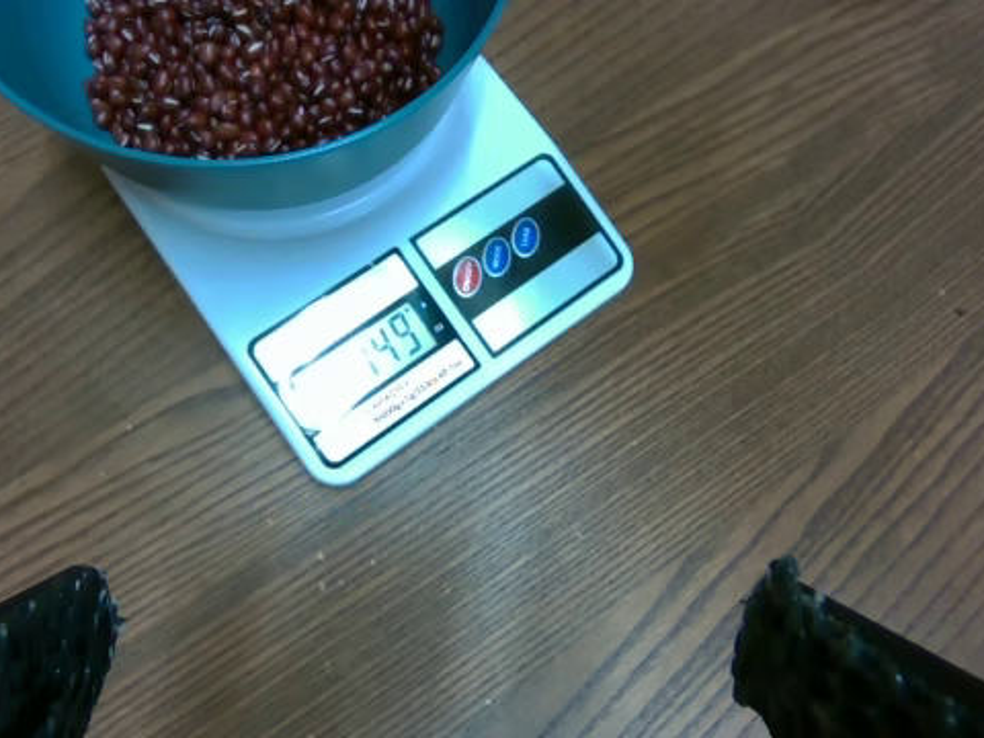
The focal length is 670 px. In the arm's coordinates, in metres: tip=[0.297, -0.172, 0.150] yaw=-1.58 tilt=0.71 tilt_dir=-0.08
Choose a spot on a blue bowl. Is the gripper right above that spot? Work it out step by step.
Blue bowl: pixel (19, 37)
Spot straight below the gripper: (408, 568)
Offset right in the picture ≈ -0.126 m
Offset up in the picture ≈ 0.158 m
Picture right, in the arm's axes = (cos(yaw), sin(yaw)) = (cos(-1.58), sin(-1.58)) = (-0.009, -1.000)
Picture up, in the arm's axes = (-sin(yaw), cos(yaw)) = (1.000, -0.009)
Move = offset right × picture right + offset up × picture up = -0.126 × (-0.009, -1.000) + 0.158 × (1.000, -0.009) = (0.159, 0.125) m
Goal = tip + move = (0.297, -0.172) + (0.159, 0.125) = (0.456, -0.047) m
Distance to move = √(0.159² + 0.125²) = 0.202 m
Lined up (within 0.02 m)? 0.202 ≥ 0.02, so no
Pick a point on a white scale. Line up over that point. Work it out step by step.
White scale: pixel (380, 296)
Spot straight below the gripper: (408, 568)
Offset right in the picture ≈ -0.013 m
Offset up in the picture ≈ 0.098 m
Picture right, in the arm's axes = (cos(yaw), sin(yaw)) = (cos(-1.58), sin(-1.58)) = (-0.009, -1.000)
Picture up, in the arm's axes = (-sin(yaw), cos(yaw)) = (1.000, -0.009)
Move = offset right × picture right + offset up × picture up = -0.013 × (-0.009, -1.000) + 0.098 × (1.000, -0.009) = (0.098, 0.012) m
Goal = tip + move = (0.297, -0.172) + (0.098, 0.012) = (0.395, -0.160) m
Distance to move = √(0.098² + 0.012²) = 0.099 m
Lined up before the move (within 0.02 m)? 0.099 ≥ 0.02, so no
